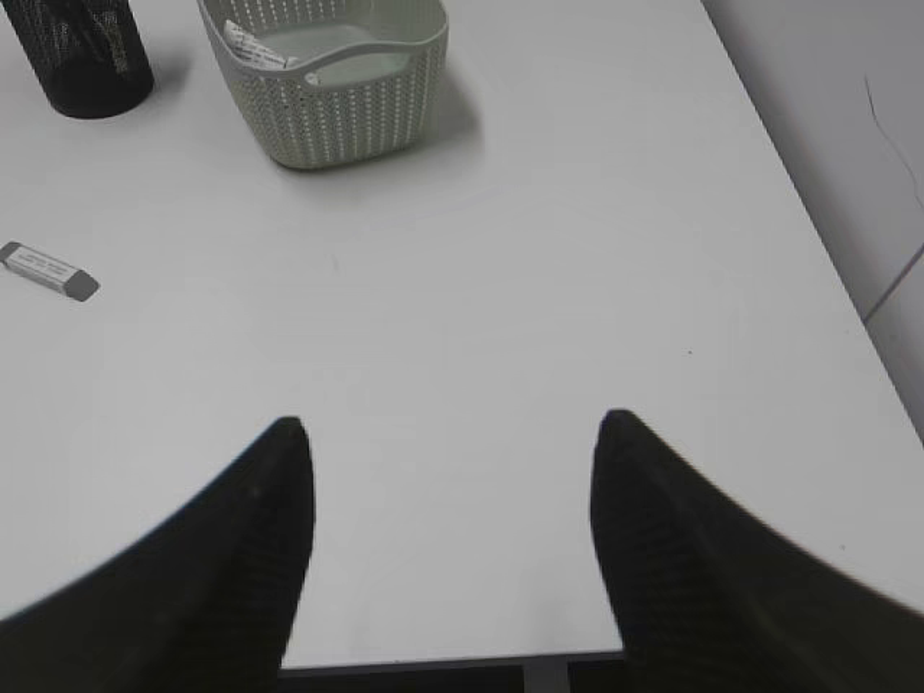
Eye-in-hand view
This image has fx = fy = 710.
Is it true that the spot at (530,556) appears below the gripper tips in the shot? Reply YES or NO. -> YES
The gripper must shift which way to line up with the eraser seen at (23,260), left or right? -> left
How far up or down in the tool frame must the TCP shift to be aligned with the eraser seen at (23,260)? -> down by 71 millimetres
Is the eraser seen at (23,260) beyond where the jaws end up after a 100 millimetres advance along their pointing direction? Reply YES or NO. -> YES
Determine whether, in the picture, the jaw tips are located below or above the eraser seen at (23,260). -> below
